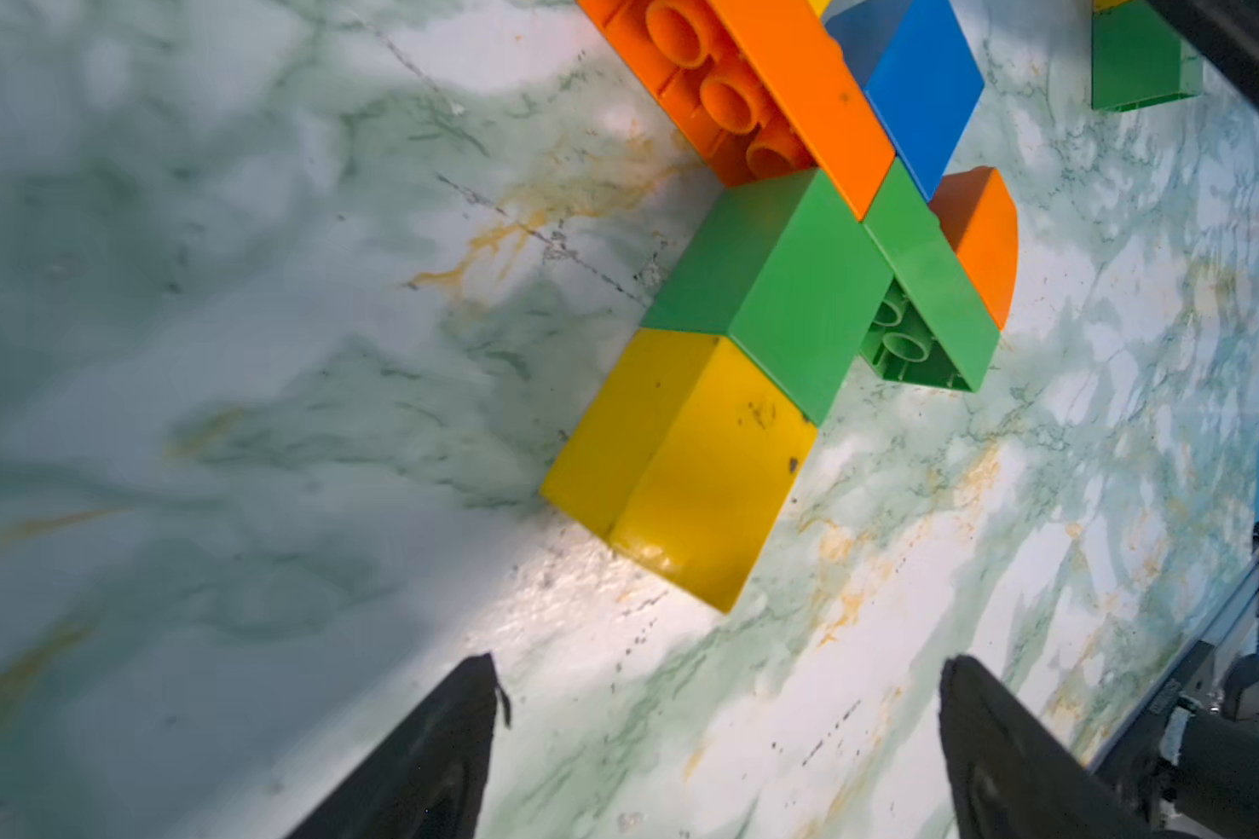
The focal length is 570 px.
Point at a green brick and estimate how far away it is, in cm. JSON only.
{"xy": [779, 279], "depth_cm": 11.3}
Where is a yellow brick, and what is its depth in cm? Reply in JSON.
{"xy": [683, 456], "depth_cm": 10.3}
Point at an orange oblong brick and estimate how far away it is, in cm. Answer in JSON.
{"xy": [700, 8], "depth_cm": 10.4}
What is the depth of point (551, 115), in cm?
11.2
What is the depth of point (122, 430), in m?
0.08
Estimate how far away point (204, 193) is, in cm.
8.3
